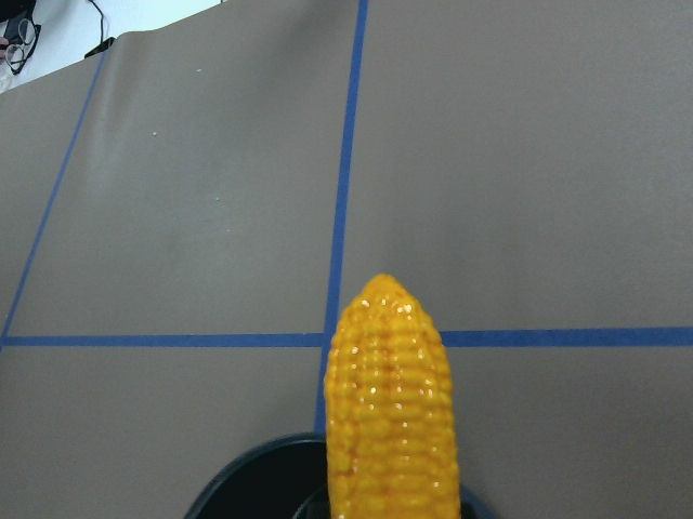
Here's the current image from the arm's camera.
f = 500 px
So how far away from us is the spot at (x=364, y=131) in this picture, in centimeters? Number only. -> 41
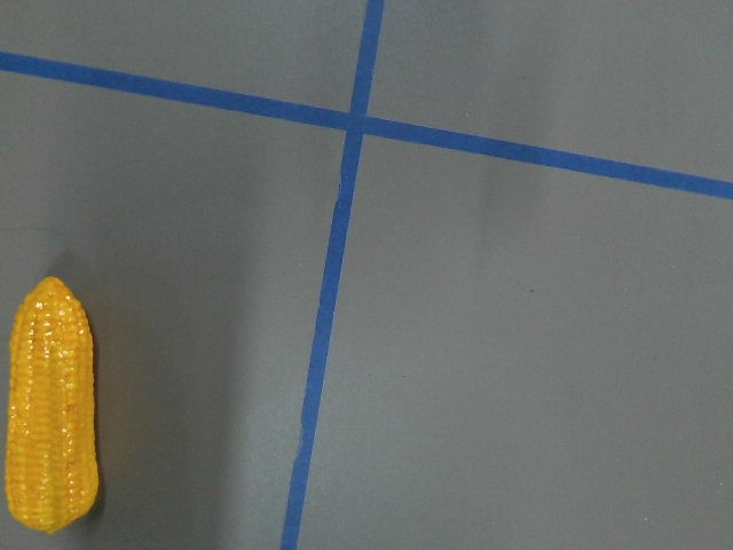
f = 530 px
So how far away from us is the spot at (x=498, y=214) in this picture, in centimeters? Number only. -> 32
